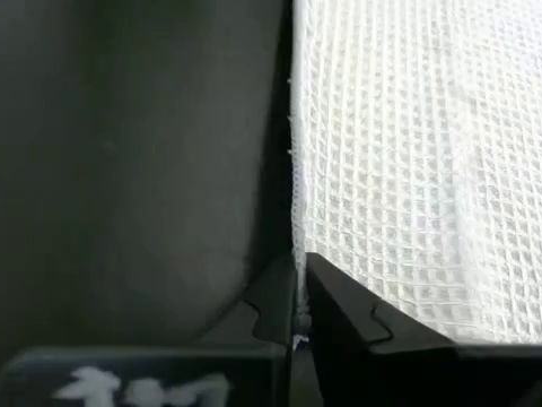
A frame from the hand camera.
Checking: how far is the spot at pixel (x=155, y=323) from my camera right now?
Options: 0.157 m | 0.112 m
0.112 m
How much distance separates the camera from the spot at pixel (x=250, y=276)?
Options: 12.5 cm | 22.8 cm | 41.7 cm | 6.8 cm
12.5 cm
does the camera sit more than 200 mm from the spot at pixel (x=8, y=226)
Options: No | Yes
No
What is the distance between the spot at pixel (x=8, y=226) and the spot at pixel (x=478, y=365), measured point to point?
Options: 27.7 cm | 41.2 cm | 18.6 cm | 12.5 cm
12.5 cm
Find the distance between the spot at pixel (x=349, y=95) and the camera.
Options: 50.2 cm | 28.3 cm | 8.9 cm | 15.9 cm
15.9 cm
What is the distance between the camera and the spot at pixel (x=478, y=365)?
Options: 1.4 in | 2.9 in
1.4 in
